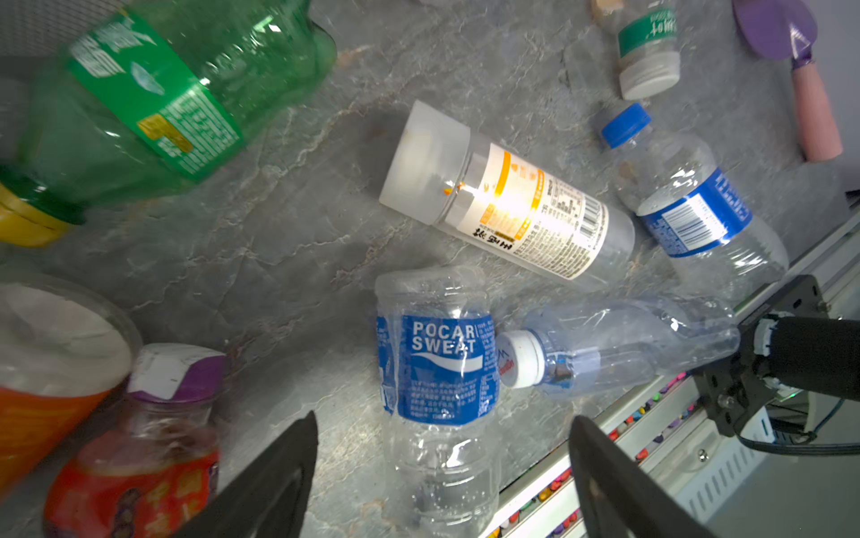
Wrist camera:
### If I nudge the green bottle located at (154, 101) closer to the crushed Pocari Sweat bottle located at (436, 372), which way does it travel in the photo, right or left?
right

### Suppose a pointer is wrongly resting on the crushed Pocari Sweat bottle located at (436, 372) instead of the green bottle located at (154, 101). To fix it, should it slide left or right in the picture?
left

